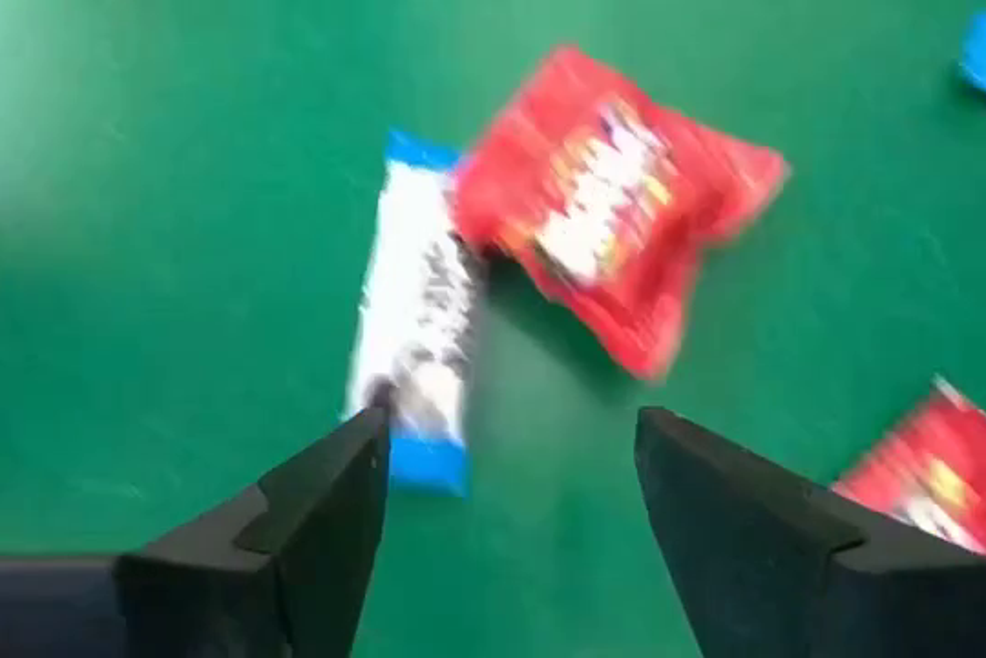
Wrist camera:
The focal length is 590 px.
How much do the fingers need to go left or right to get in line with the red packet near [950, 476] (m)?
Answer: 0.111 m to the right
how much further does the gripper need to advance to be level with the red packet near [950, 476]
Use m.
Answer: 0.029 m
